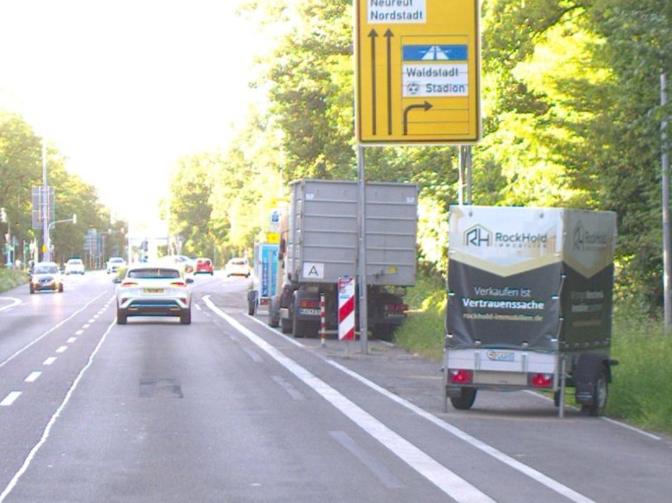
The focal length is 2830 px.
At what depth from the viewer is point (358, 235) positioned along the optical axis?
2216 inches

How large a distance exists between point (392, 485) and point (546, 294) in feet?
30.1

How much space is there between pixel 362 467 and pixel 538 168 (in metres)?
49.7

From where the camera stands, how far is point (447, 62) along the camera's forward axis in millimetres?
47260

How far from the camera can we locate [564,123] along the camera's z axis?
235 ft

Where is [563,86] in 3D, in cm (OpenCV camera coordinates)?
(528, -381, 6620)

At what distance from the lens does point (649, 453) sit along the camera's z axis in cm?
2423

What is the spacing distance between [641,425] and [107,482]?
9.92 metres

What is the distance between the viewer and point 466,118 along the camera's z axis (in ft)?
155

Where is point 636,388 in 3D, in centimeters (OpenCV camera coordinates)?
(327, 149, 3095)

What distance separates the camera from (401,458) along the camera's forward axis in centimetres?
2270

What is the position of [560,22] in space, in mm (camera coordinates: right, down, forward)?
(4640, -4711, 58925)

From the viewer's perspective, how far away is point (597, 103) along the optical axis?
211ft

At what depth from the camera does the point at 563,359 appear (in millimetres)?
28780

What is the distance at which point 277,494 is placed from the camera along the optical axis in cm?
1913

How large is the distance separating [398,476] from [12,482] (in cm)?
288
